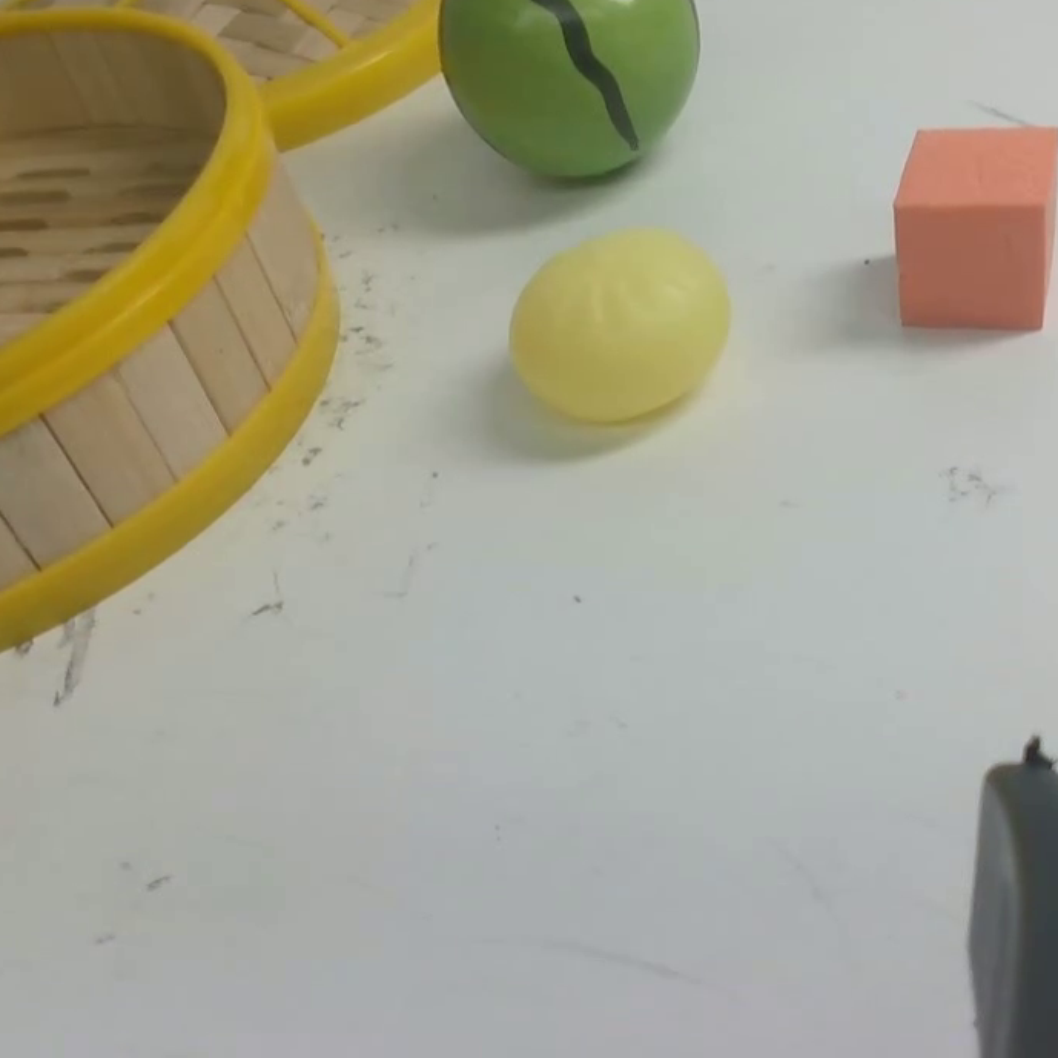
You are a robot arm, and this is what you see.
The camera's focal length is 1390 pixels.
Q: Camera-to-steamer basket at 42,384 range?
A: 29.6 cm
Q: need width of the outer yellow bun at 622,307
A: 5.2 cm
